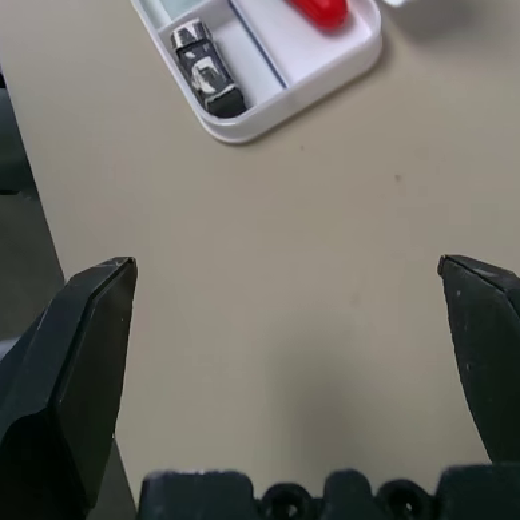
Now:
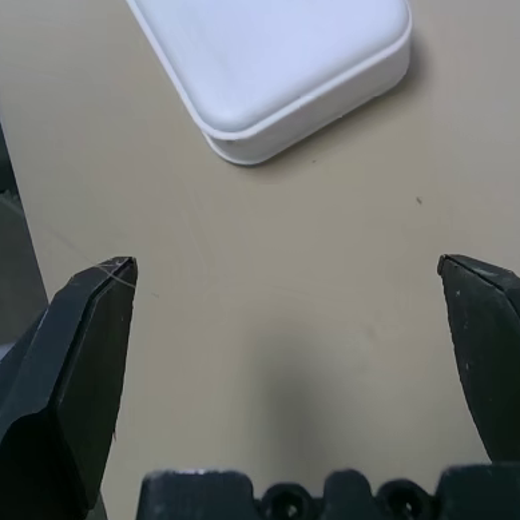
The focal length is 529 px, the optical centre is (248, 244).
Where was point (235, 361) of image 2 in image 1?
[240, 329]
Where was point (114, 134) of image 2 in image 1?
[124, 130]
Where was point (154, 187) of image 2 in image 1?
[162, 177]
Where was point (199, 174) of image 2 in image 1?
[203, 163]
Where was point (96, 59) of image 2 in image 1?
[105, 62]
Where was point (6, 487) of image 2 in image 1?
on the gripper
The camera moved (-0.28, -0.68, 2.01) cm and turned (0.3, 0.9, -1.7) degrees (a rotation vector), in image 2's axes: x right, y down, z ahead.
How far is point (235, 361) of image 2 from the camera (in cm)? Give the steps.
In image 1: (240, 329)
Lens distortion: small
Corrected for the turn = (240, 329) rotated by (-0.3, -0.9, 1.7) degrees = (229, 331)
Shift in y = 331 - 361 = -30 px
Pixels from centre = 331 - 244 = 87 px
Depth = (focal length * move down - pixels from centre * move ahead) / shift = (529 * (-0.68) - 87 * 2.01) / (-30) = (-359.72 - 174.87) / (-30) = -534.59 / (-30) = 17.8 cm
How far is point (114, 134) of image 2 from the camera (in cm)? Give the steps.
In image 1: (124, 130)
Lens distortion: small
Corrected for the turn = (124, 130) rotated by (-0.3, -0.9, 1.7) degrees = (119, 129)
Shift in x = 119 - 114 = 5 px, too small to triangulate
Depth ~ 22.0 cm
